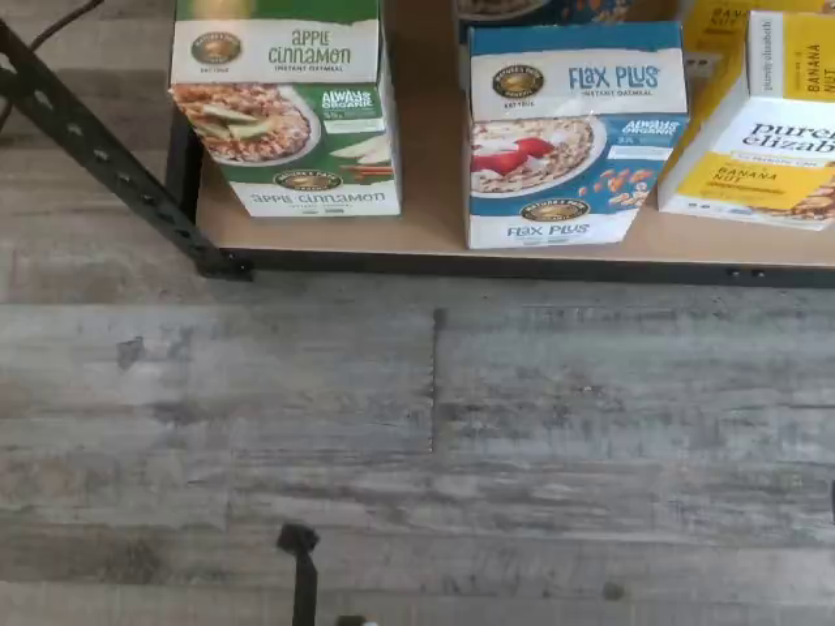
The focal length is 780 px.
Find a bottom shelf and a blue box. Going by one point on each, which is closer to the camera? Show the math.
Bottom shelf: pixel (431, 234), depth: about 65.2 cm
Blue box: pixel (576, 131), depth: about 46.6 cm
Compare the depths: 46.6 < 65.2
Closer: blue box
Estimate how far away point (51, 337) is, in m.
0.73
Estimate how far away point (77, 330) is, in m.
0.73
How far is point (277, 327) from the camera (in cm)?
72.4
